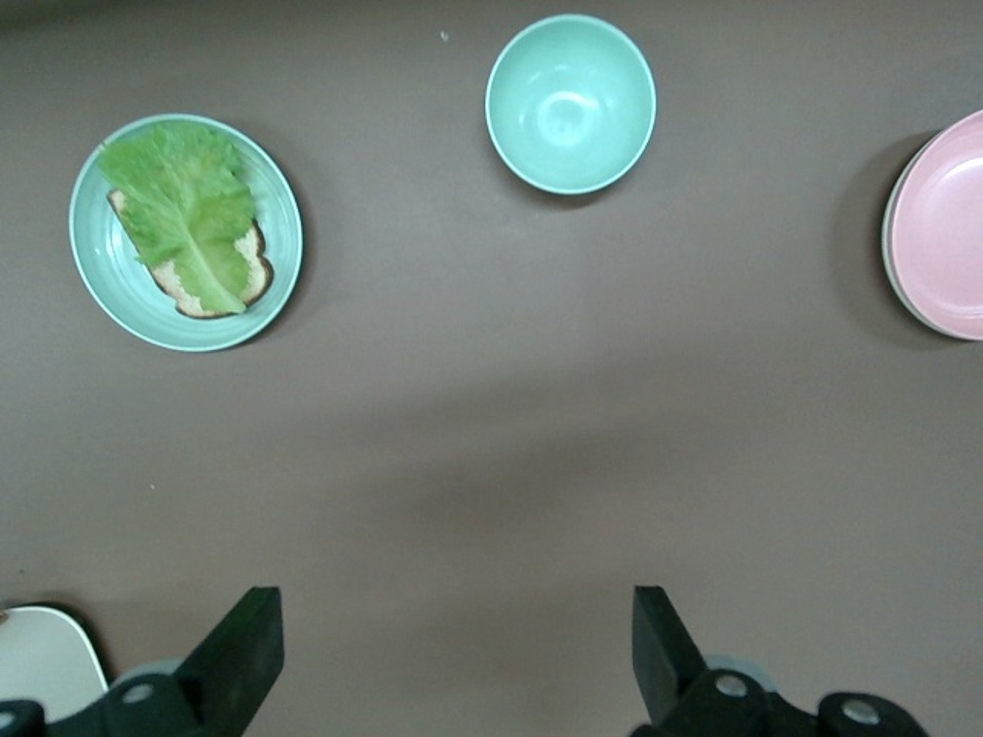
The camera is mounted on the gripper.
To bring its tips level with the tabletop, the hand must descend 39.4 centimeters.
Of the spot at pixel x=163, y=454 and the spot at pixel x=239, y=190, the spot at pixel x=239, y=190 is higher.
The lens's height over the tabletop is 54.8 centimeters.
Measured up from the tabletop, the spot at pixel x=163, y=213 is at 3.4 centimeters.
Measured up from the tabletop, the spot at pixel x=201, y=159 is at 3.0 centimeters.
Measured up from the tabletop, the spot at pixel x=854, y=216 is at 0.0 centimeters.
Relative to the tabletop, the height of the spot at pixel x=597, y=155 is 1.9 centimeters.
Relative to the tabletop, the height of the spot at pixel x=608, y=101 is 2.0 centimeters.
